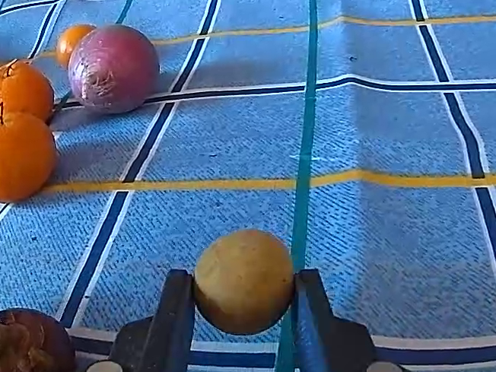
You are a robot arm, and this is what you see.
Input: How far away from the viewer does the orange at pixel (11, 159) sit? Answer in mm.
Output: 195 millimetres from the camera.
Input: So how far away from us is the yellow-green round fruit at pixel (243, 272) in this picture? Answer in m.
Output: Approximately 0.109 metres.
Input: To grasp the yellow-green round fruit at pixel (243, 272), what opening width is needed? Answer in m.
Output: 0.024 metres wide.
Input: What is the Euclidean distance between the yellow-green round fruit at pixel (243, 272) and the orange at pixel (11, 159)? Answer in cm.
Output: Looks like 13.8 centimetres.
